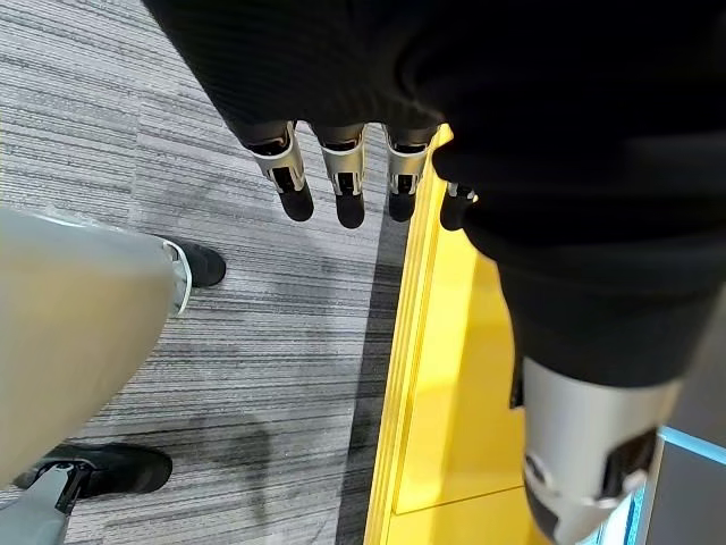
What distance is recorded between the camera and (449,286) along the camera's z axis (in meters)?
0.515

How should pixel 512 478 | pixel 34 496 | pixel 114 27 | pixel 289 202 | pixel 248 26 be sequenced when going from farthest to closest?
pixel 512 478
pixel 114 27
pixel 34 496
pixel 289 202
pixel 248 26

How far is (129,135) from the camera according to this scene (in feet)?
1.732

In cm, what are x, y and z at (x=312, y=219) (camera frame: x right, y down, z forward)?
(-10.7, -13.5, 65.3)

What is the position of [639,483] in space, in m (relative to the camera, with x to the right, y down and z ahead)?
(0.049, 0.035, 0.065)

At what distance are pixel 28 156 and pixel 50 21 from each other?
190 mm

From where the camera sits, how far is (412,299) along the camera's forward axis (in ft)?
1.649

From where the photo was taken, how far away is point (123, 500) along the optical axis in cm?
54.6

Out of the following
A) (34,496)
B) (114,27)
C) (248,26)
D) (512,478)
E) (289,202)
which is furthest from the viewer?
(512,478)

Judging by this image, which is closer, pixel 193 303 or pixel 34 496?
pixel 34 496

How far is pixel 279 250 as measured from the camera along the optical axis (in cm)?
62.9

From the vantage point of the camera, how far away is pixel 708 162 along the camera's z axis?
42mm

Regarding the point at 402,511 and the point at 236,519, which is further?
the point at 236,519

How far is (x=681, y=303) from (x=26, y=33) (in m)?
0.752

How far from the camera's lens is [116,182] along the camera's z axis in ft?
1.723

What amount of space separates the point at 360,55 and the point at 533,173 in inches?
1.50

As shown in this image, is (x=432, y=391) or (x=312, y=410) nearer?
(x=432, y=391)

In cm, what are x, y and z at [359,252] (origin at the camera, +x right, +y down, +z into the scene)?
(-2.3, -8.0, 70.4)

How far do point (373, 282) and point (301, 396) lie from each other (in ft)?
0.865

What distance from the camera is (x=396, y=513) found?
500 mm

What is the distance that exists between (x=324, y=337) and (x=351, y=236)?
203 mm

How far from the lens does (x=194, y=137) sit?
56.1cm

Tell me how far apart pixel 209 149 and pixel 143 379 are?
37.4cm
